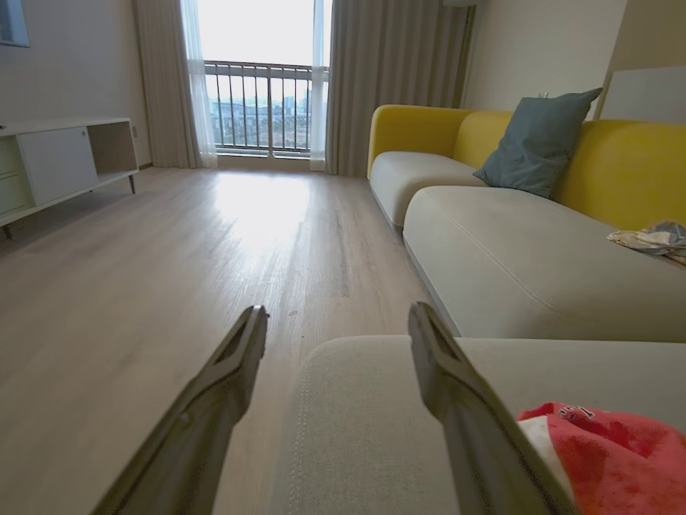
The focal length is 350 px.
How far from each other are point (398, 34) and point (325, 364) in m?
3.223

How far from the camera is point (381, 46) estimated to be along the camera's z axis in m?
2.969

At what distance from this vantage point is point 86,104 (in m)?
2.252

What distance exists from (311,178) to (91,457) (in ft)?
8.477

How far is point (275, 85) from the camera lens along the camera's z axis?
3188 millimetres

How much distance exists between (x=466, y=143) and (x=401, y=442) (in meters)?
2.238

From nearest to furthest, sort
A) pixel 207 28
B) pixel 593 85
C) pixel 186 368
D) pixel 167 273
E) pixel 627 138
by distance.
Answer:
pixel 186 368
pixel 627 138
pixel 167 273
pixel 593 85
pixel 207 28

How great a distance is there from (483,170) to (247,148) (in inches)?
95.80

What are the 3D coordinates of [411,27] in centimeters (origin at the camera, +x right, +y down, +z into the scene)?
(56.6, -190.9, 292.4)

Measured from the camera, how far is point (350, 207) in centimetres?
229.3

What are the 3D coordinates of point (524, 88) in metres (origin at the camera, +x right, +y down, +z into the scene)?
(1.120, -1.041, 2.184)

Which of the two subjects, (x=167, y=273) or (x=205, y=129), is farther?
(x=205, y=129)

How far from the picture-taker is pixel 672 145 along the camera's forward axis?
96.4cm

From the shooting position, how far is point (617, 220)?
1.103 m

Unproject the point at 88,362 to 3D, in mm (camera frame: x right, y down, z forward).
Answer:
(-665, 275, 900)

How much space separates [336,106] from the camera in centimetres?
312.0

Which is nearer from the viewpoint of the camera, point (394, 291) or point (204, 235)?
point (394, 291)

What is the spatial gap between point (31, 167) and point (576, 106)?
219.9 centimetres

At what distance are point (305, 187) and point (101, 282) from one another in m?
1.718

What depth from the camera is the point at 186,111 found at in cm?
300.9

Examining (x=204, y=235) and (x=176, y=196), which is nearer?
(x=204, y=235)

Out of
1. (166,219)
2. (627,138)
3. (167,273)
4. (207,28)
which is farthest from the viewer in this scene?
(207,28)

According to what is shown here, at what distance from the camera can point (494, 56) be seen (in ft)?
8.424
